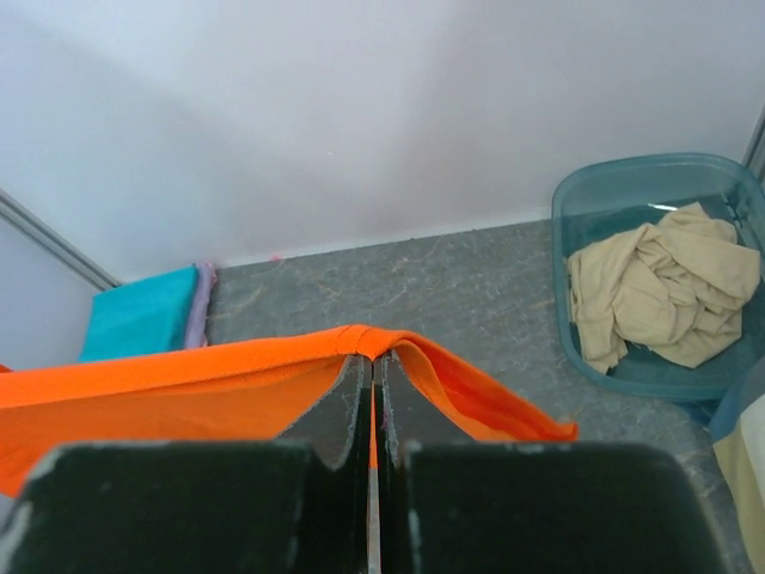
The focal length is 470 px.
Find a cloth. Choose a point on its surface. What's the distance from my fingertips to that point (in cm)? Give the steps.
Where the fingertips would meet: at (374, 353), depth ≈ 14.9 cm
Cloth: at (667, 286), depth ≈ 56.9 cm
Forward = object depth − fingertip depth = 56.9 − 14.9 = 42.0 cm
Right of the fingertips ≈ 35.5 cm
Down from the fingertips ≈ -2.3 cm
Straight-line distance = √(forward² + right² + down²) = √(42.0² + 35.5² + (-2.3)²) = 55.0 cm
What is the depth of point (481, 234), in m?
0.781
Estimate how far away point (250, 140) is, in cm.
69.7
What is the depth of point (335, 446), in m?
0.072
